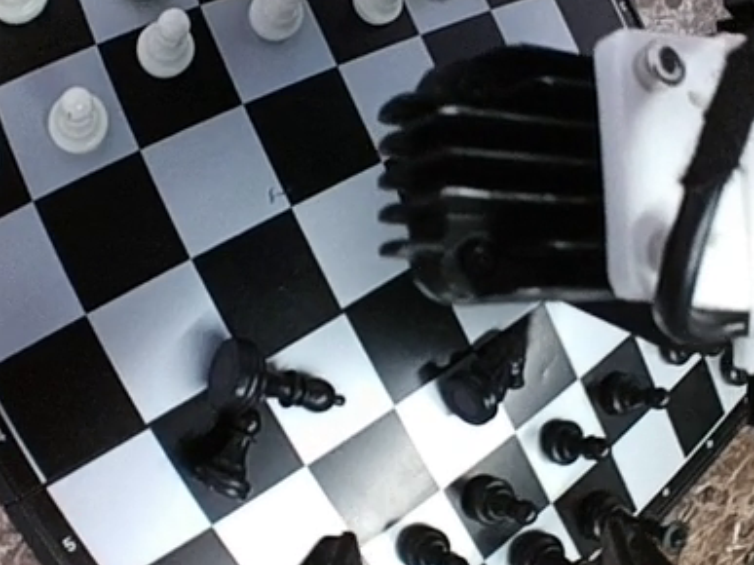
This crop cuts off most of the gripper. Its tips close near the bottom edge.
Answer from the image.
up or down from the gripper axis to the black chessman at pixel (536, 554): down
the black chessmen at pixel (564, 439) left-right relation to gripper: right
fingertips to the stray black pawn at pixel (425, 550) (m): 0.101
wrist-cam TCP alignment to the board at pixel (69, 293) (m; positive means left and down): 0.102, -0.008
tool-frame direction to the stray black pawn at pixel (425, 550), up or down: down
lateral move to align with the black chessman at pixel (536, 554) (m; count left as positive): -0.020
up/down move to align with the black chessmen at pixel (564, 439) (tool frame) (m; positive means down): 0.073
